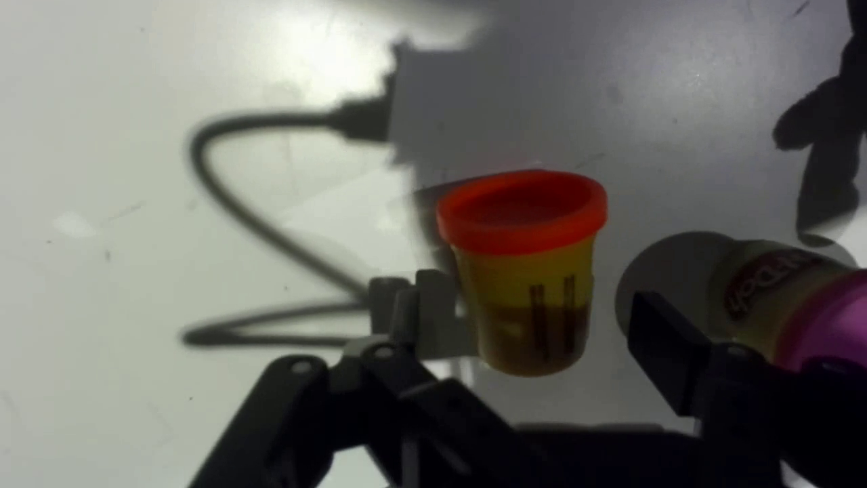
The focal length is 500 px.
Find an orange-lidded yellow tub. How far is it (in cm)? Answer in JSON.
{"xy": [528, 291], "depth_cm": 14.4}
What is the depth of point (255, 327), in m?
0.193
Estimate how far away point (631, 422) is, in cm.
20.9
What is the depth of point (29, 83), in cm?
16.6
